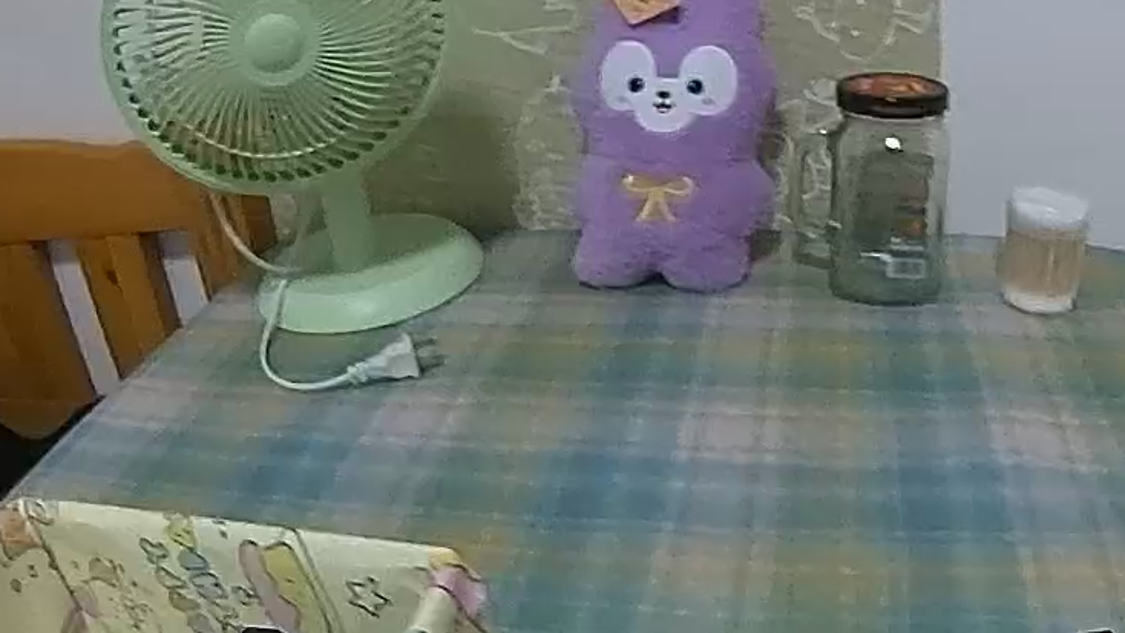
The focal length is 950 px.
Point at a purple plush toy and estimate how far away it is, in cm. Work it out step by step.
Pixel: (670, 95)
Endpoints: (581, 128), (762, 129)
Apparent size = √((762 − 581)² + (129 − 128)²) = 181 px
True size ≈ 11.9 cm
Depth = focal length × true size / apparent size = 950 × 11.9 / 181 = 62.5 cm
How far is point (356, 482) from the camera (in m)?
0.466
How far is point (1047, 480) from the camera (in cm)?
43.7
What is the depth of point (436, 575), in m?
0.264
